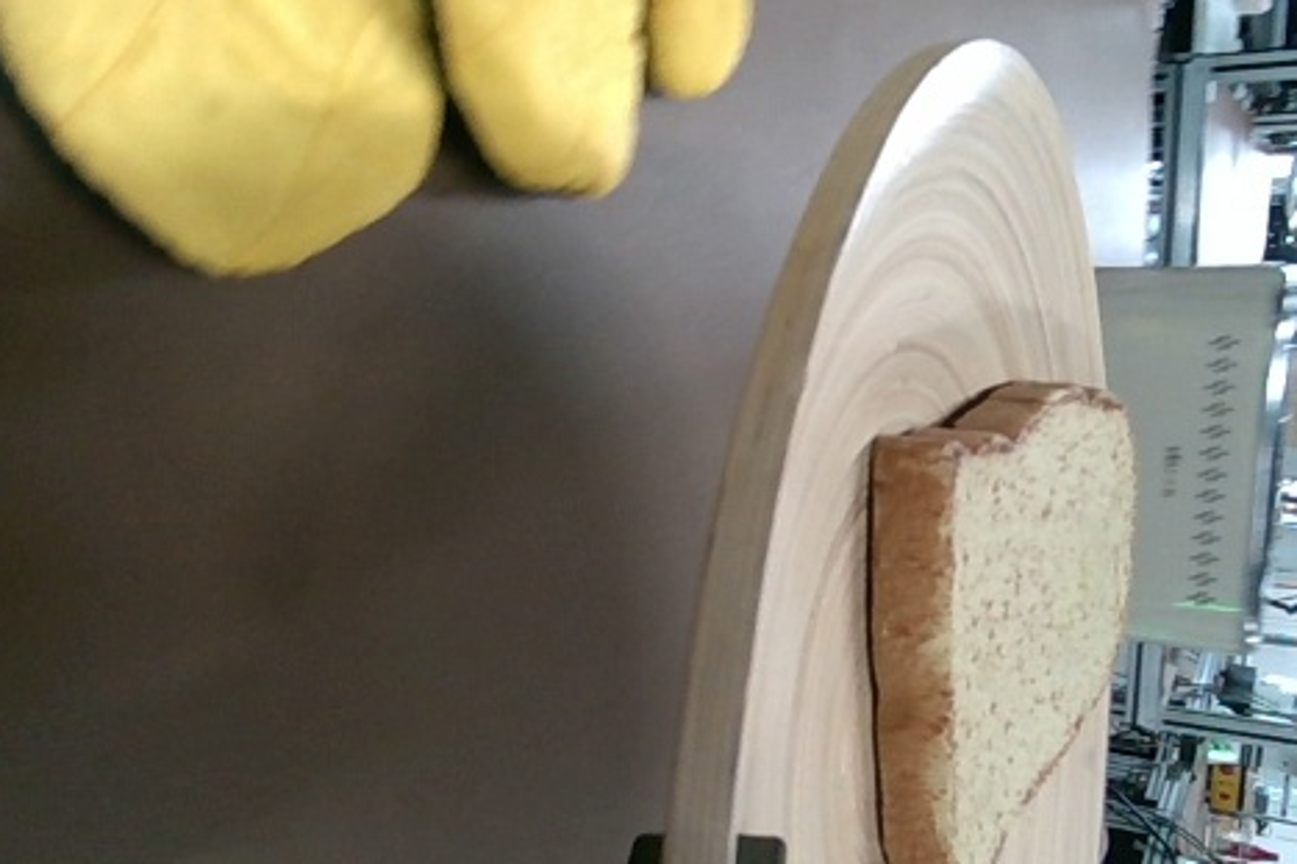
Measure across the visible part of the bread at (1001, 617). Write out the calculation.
True size ≈ 11.6 cm
Opposite edges: (1001, 387), (1001, 854)
Size in pixels = 854 − 387 = 467 px
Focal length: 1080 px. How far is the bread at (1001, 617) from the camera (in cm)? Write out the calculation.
Distance = focal length × true size ÷ size in pixels = 1080 × 11.6 ÷ 467 = 26.8 cm
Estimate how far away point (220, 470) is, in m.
0.204
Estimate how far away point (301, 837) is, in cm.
22.6
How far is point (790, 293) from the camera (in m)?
0.139
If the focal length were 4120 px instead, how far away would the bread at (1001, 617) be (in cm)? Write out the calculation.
Distance = focal length × true size ÷ size in pixels = 4120 × 11.6 ÷ 467 = 102.3 cm
